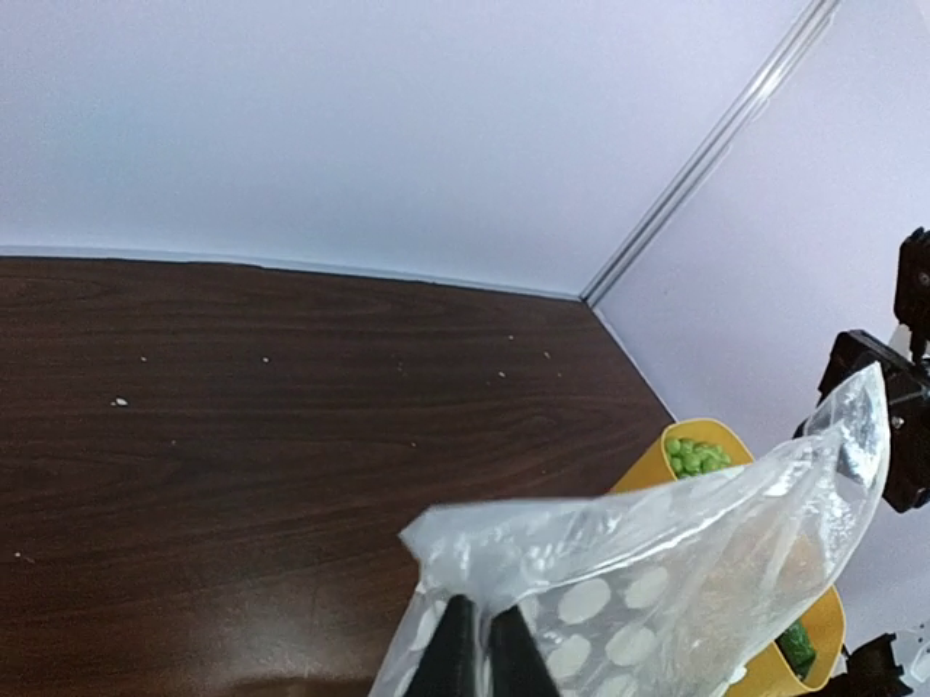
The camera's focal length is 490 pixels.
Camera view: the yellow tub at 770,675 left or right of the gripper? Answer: Right
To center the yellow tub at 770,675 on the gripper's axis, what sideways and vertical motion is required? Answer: Right: 24.9 centimetres, down: 28.3 centimetres
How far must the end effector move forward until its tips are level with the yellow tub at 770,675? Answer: 10.9 centimetres
